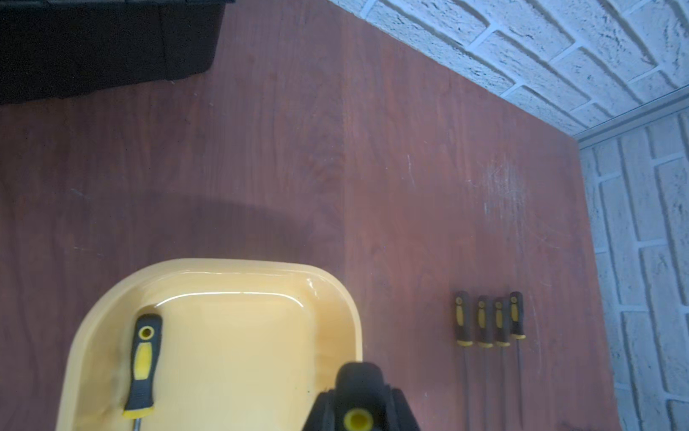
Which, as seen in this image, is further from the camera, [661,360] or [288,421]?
[661,360]

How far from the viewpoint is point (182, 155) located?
25.2cm

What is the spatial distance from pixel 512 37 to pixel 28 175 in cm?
57.5

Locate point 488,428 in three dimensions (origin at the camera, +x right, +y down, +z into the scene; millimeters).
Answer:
(181, 250, 327)

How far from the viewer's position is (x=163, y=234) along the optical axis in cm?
23.1

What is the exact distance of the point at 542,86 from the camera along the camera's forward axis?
0.523 m

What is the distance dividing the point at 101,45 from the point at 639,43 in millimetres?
688

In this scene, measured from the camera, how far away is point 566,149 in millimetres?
595

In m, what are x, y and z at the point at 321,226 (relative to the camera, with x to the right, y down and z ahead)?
(-0.022, 0.011, 0.293)

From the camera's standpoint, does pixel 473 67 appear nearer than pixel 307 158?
No

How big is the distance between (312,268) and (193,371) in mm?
115

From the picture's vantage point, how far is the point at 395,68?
40.6 cm

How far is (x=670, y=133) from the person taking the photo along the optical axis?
54.0 centimetres

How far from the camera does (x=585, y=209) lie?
1.890 ft

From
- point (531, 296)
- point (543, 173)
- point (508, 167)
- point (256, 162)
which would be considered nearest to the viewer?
point (256, 162)

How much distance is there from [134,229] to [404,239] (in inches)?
10.09

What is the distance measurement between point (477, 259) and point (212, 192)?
0.338 metres

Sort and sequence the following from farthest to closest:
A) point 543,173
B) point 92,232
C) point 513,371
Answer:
point 543,173 → point 513,371 → point 92,232

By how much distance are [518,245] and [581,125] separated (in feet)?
1.284

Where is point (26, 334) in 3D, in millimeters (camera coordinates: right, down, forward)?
(-200, 71, 186)

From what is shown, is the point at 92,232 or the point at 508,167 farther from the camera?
the point at 508,167

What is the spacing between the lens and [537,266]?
0.449 metres

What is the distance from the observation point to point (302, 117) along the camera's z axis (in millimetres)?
316
